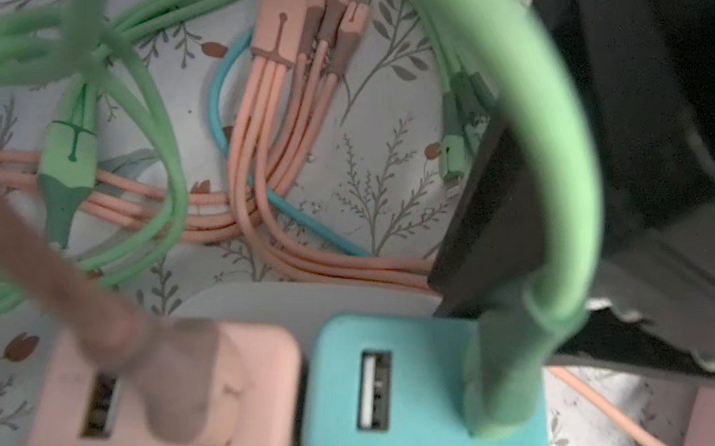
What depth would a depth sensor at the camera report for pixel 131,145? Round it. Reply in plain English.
Estimated at 18 centimetres.
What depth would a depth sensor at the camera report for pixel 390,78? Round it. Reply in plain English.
Estimated at 19 centimetres.
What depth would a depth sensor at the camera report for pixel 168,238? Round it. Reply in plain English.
Estimated at 17 centimetres.
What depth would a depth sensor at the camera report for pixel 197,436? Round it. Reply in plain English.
Estimated at 7 centimetres.
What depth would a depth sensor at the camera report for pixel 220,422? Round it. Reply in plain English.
Estimated at 7 centimetres.
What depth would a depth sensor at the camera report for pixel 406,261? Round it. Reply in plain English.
Estimated at 16 centimetres.
